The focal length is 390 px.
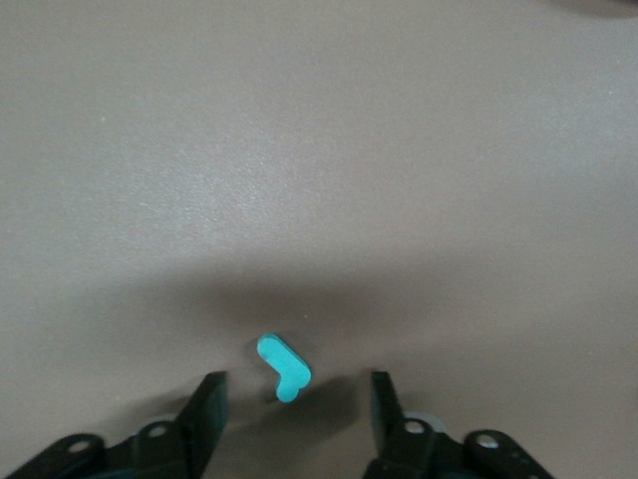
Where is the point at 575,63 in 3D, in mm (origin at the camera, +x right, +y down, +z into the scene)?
(118, -84, 179)

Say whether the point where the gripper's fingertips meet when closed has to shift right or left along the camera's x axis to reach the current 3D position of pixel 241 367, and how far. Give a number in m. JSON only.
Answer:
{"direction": "left", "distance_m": 0.022}

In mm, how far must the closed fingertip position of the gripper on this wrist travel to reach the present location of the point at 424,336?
59

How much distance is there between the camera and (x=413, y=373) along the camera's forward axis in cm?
16.5

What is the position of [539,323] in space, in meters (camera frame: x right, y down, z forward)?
(0.099, 0.036, 0.175)

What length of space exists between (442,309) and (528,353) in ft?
0.155

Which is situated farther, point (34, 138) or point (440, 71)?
point (440, 71)

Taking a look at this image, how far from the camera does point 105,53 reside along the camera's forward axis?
147mm

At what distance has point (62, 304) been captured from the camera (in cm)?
14.4

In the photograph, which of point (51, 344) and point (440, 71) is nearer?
point (51, 344)

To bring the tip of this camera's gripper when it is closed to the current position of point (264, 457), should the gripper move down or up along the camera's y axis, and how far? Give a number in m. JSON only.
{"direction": "down", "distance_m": 0.024}

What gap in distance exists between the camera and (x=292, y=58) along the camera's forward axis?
0.519ft

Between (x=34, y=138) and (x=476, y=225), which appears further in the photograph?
(x=476, y=225)

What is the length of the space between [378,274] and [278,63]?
3.80 inches

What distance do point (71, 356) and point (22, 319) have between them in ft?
0.072

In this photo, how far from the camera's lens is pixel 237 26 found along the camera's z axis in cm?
15.5

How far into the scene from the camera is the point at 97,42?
14.7 cm

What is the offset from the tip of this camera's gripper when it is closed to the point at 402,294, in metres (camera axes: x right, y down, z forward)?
(0.044, -0.041, 0.001)

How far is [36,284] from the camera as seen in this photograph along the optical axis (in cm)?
14.3

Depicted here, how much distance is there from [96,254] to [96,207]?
0.060ft

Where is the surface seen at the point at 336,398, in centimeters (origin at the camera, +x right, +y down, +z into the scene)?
(0.6, 6.4, 16.0)

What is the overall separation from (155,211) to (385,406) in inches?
4.37

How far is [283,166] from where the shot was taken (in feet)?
0.516

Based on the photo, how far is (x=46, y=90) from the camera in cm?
14.4

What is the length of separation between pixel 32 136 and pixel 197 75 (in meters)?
0.065
